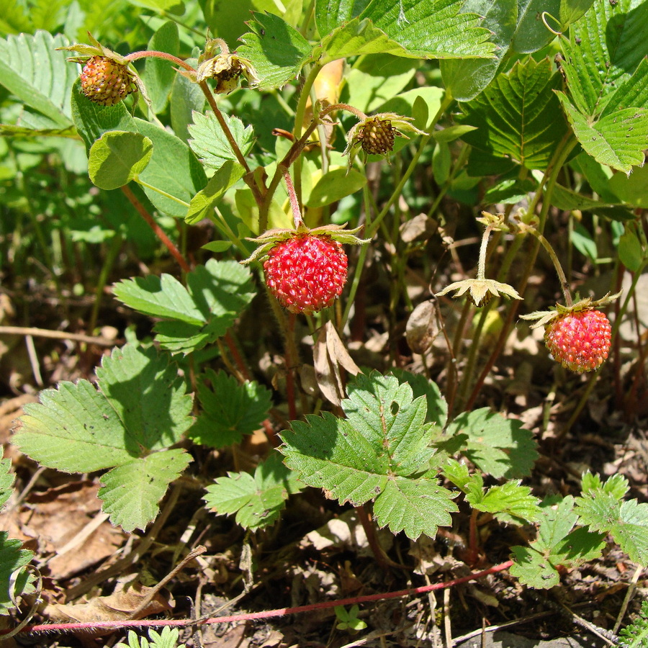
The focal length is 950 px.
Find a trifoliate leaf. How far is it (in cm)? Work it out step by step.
Pixel: (115, 430)
Endpoints: (19, 446), (190, 417)
Apparent size = sqrt((190 - 19)^2 + (446 - 417)^2) = 173 px
Actual size ≈ 3.2 cm
Depth = focal length * actual size / apparent size = 950 * 3.2 / 173 = 17.6 cm
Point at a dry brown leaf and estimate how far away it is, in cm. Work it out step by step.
Pixel: (109, 607)
Endpoints: (43, 614), (167, 598)
Apparent size = sqrt((167 - 43)^2 + (614 - 598)^2) = 125 px
Actual size ≈ 2.2 cm
Depth = focal length * actual size / apparent size = 950 * 2.2 / 125 = 16.7 cm
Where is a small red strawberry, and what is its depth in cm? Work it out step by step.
Pixel: (304, 264)
Endpoints: (243, 263), (368, 241)
Apparent size = sqrt((368 - 243)^2 + (263 - 241)^2) = 127 px
Actual size ≈ 1.9 cm
Depth = focal length * actual size / apparent size = 950 * 1.9 / 127 = 14.2 cm
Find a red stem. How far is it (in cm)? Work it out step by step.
Pixel: (266, 614)
Endpoints: (0, 632), (511, 564)
Apparent size = sqrt((511 - 0)^2 + (632 - 564)^2) = 516 px
Actual size ≈ 8.8 cm
Depth = focal length * actual size / apparent size = 950 * 8.8 / 516 = 16.2 cm
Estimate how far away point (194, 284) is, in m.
0.18
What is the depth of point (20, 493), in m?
0.20
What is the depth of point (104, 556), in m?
0.18
